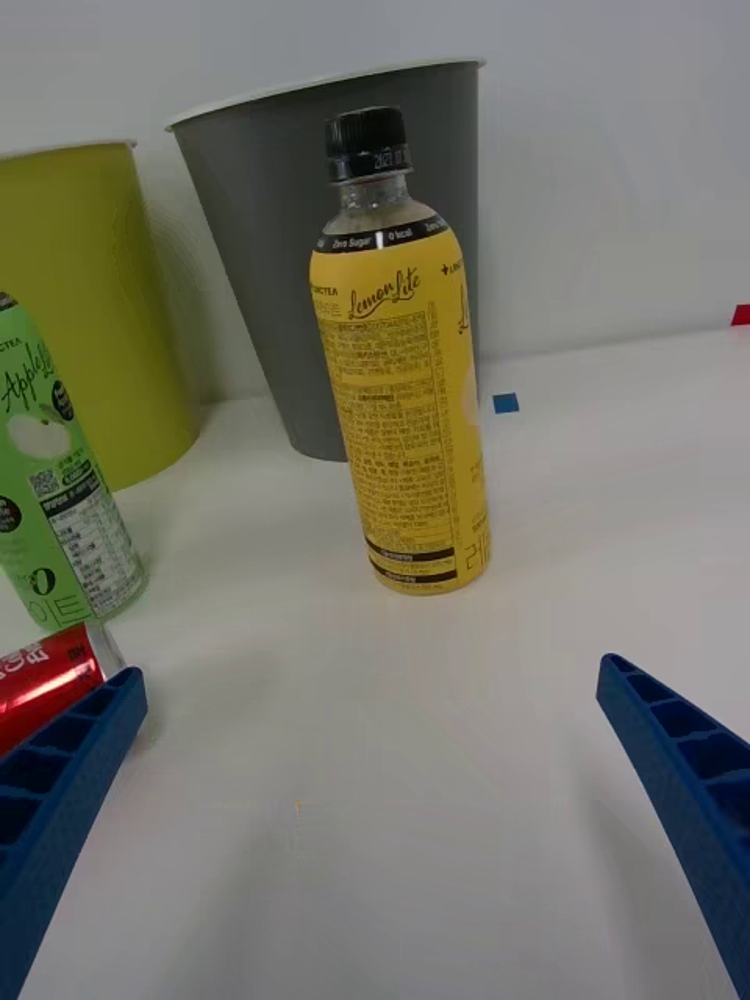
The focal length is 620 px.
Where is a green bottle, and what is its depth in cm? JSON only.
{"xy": [61, 536], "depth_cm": 29.6}
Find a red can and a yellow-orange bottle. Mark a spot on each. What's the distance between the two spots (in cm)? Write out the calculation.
Red can: at (35, 685), depth ≈ 22.4 cm
Yellow-orange bottle: at (389, 292), depth ≈ 22.6 cm
Gap across the image ≈ 19.5 cm
Depth gap = 22.6 − 22.4 = 0.2 cm
Distance = √(gap across the image² + depth gap²) = √(19.5² + 0.2²) = 19.5 cm
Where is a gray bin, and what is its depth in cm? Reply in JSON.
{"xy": [261, 182], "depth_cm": 33.8}
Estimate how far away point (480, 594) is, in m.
0.297
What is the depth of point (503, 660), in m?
0.259
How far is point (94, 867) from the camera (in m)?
0.208
